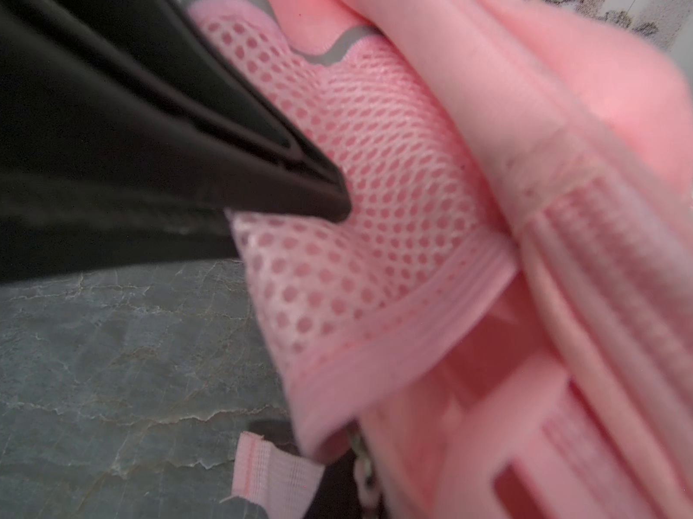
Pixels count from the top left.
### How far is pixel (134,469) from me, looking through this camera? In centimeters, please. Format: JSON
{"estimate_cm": 16.4}

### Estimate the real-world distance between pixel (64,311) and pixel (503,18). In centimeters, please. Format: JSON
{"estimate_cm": 28.5}

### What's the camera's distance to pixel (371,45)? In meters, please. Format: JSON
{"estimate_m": 0.093}

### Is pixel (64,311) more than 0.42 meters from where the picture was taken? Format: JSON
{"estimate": false}

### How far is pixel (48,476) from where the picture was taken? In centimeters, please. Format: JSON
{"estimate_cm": 16.4}

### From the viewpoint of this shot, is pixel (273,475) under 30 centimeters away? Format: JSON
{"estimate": true}

